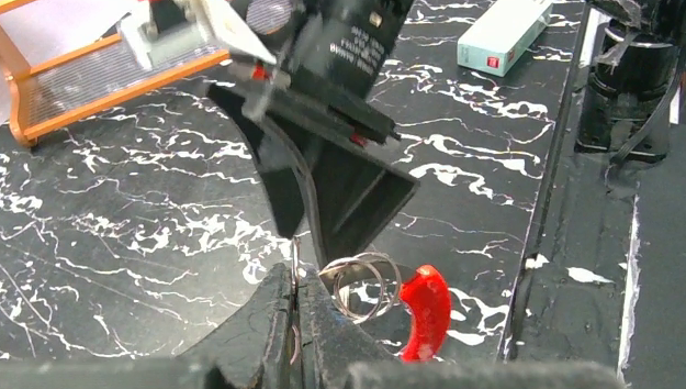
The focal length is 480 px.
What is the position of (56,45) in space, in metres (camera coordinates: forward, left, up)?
(0.726, 0.457, 0.238)

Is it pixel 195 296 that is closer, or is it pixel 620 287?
pixel 620 287

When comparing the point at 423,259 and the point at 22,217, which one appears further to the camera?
the point at 22,217

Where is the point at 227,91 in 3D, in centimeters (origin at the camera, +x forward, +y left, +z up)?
(28.6, 7.0, 6.2)

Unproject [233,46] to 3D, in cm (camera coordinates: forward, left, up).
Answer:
(23.5, 5.5, 7.3)

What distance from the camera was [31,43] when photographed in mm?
686

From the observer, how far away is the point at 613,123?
0.450 meters

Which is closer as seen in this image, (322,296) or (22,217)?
(322,296)

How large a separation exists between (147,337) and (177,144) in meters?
0.245

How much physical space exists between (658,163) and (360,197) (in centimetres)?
30.4

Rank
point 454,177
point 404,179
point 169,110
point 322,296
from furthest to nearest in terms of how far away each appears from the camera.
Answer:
point 169,110
point 454,177
point 404,179
point 322,296

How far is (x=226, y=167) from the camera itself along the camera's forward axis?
50.5cm

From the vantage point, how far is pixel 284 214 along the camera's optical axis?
32.3 cm

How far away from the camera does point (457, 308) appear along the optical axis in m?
0.363

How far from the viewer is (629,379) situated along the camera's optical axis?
31.2cm

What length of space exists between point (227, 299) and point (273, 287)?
0.988ft

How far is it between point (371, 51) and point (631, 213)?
272 millimetres

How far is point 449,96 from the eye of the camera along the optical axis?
0.526 meters

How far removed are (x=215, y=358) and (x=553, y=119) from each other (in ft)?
1.559

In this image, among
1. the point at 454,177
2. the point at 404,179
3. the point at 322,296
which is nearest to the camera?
the point at 322,296

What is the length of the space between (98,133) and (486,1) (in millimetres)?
528

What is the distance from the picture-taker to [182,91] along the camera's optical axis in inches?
24.31

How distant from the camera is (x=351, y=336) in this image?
0.085 meters
